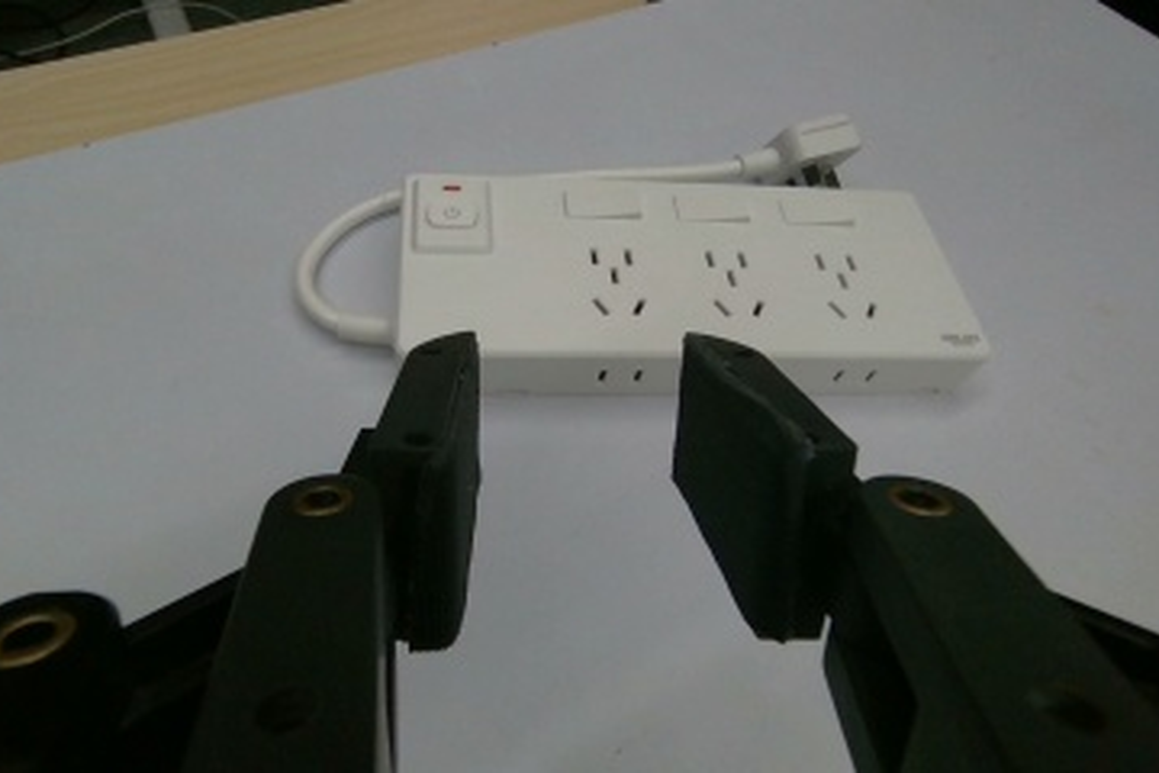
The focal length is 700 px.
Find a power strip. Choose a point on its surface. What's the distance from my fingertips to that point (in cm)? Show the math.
Where the fingertips would meet: at (594, 426), depth: about 11.2 cm
Power strip: at (574, 265), depth: about 25.3 cm
Forward = object depth - fingertip depth = 25.3 - 11.2 = 14.1 cm
Right of the fingertips: about 0.6 cm
Down from the fingertips: about -5.0 cm
Total distance = sqrt(forward^2 + right^2 + down^2) = sqrt(14.1^2 + 0.6^2 + (-5.0)^2) = 15.0 cm
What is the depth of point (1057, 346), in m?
0.281
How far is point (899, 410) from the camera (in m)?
0.256
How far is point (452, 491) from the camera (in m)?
0.080
